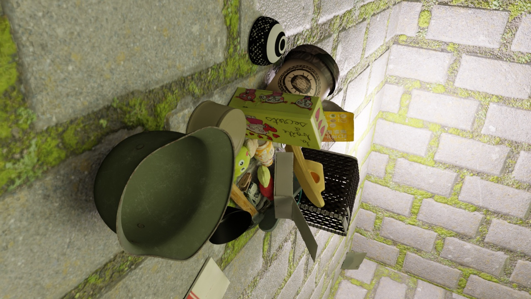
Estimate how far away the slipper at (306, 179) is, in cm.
126.0
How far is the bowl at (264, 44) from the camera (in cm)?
94.9
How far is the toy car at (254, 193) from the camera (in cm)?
115.9
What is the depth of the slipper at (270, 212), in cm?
132.4
